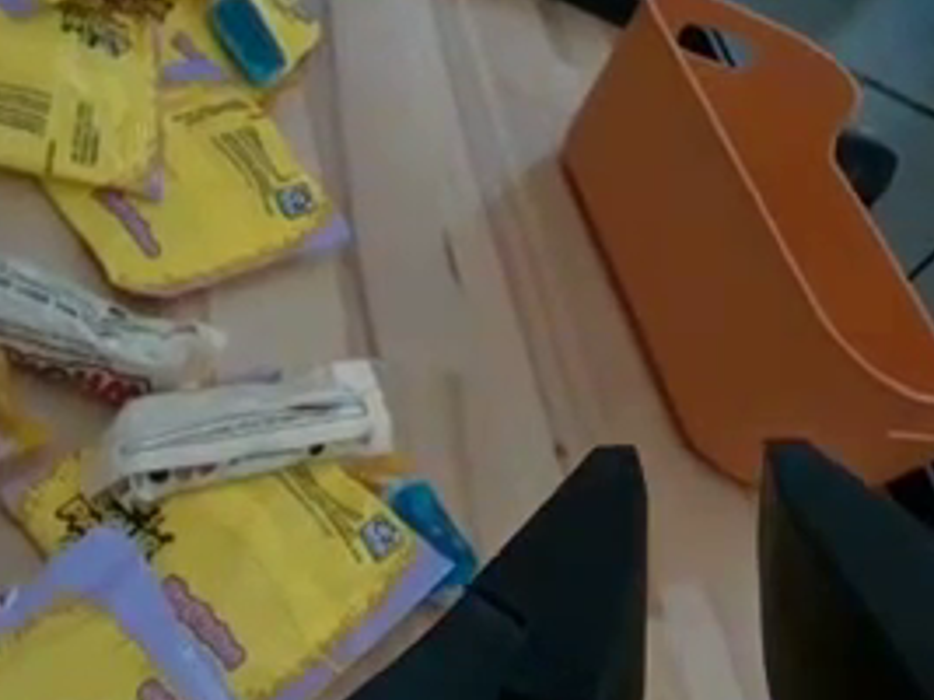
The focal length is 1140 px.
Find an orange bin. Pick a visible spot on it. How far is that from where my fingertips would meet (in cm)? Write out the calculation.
Where the fingertips would meet: at (676, 490), depth ≈ 10.9 cm
Orange bin: at (792, 344), depth ≈ 36.5 cm
Ahead = object depth − fingertip depth = 36.5 − 10.9 = 25.6 cm
Right of the fingertips ≈ 6.2 cm
Down from the fingertips ≈ -0.3 cm
Total distance = √(ahead² + right² + down²) = √(25.6² + 6.2² + (-0.3)²) = 26.3 cm
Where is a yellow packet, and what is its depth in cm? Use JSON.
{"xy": [243, 215], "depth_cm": 33.2}
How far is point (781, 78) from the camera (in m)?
0.53
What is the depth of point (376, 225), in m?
0.38
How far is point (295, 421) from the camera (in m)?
0.28
